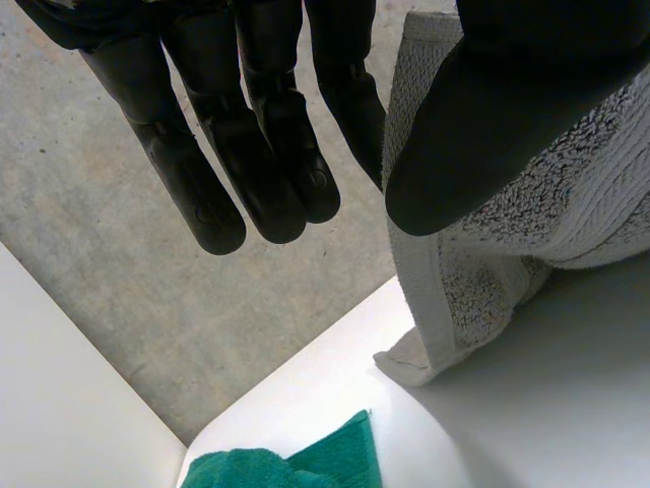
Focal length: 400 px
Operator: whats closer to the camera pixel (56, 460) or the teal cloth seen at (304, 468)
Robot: The teal cloth seen at (304, 468).
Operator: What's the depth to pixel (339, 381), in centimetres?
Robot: ~45.7 cm.
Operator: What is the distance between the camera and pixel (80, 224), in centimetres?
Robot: ~57.9 cm.
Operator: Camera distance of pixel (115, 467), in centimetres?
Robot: ~44.8 cm.
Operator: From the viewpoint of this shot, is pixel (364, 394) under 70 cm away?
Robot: Yes.
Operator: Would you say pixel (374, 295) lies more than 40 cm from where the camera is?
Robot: Yes.
